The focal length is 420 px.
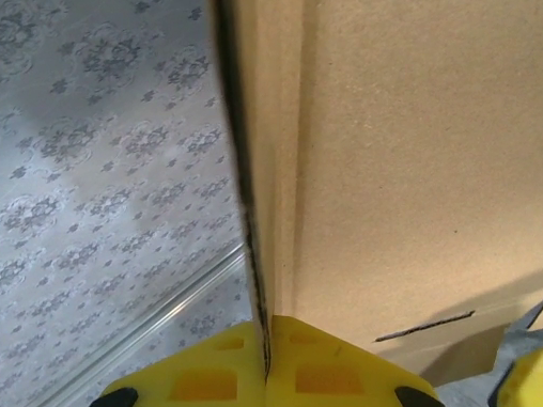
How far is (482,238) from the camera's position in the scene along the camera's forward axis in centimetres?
17.5

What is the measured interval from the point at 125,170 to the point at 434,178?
0.369 metres

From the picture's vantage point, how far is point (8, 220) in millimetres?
373

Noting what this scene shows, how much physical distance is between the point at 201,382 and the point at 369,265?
102 millimetres

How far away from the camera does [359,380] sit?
7.0 cm

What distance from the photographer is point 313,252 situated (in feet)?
0.473

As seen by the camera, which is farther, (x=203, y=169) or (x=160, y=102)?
(x=203, y=169)

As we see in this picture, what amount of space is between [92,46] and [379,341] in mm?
284

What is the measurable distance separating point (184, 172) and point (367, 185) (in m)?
0.421

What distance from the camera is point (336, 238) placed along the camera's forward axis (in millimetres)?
142

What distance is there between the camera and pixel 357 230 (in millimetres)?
142

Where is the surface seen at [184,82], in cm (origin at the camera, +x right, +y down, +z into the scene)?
(-8.6, -11.9, 40.4)

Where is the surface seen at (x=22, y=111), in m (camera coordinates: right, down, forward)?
(-0.188, -0.069, 0.306)

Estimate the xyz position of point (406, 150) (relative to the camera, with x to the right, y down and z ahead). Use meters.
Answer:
(0.039, -0.015, 0.120)

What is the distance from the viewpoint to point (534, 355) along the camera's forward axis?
0.969 feet

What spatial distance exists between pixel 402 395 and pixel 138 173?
1.420 feet

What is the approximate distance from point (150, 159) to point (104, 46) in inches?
6.28

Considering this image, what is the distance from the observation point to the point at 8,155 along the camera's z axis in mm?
324

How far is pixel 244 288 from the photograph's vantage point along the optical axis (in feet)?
2.674

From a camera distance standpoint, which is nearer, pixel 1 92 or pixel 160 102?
pixel 1 92

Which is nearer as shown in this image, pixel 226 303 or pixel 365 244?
pixel 365 244

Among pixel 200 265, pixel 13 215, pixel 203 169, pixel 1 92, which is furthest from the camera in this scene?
pixel 200 265

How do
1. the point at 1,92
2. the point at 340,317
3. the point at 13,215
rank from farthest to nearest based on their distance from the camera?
the point at 13,215 → the point at 1,92 → the point at 340,317
